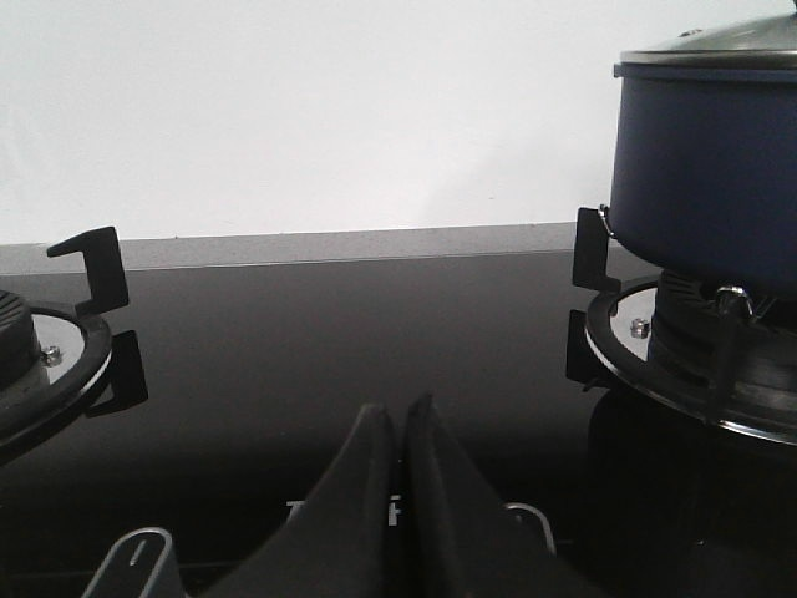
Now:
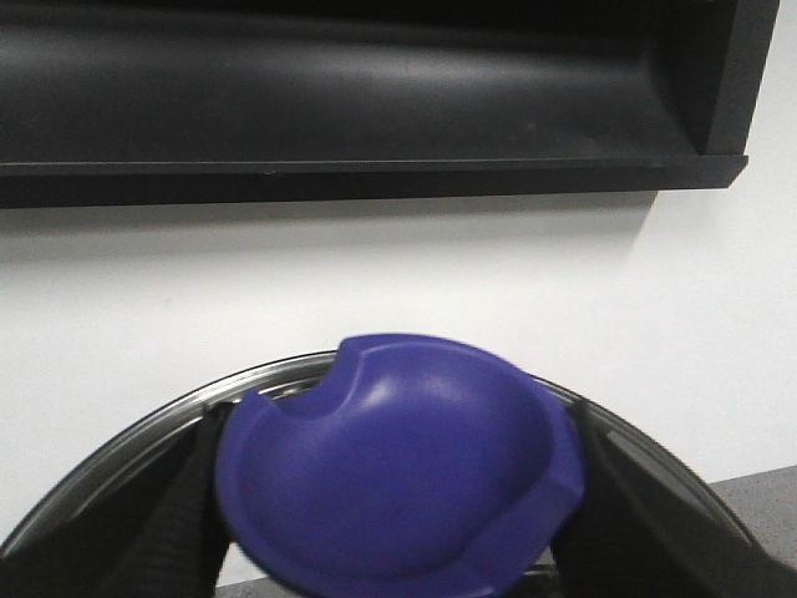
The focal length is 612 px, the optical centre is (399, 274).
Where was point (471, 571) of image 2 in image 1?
out of view
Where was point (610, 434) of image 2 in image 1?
on the gripper
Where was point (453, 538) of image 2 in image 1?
out of view
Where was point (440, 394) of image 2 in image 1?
out of view
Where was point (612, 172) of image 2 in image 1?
out of view
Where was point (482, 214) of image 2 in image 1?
out of view
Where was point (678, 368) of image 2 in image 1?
out of view
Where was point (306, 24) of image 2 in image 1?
out of view
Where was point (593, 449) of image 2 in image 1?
on the gripper
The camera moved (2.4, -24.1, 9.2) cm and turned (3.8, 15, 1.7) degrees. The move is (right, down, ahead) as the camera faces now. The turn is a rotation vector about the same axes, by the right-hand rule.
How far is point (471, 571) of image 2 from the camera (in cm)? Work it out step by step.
In image 1: out of view, so can't triangulate
Depth ≈ 8.7 cm
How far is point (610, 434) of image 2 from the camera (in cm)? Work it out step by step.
In image 1: it moves with the camera, so can't triangulate
Depth ≈ 9.8 cm
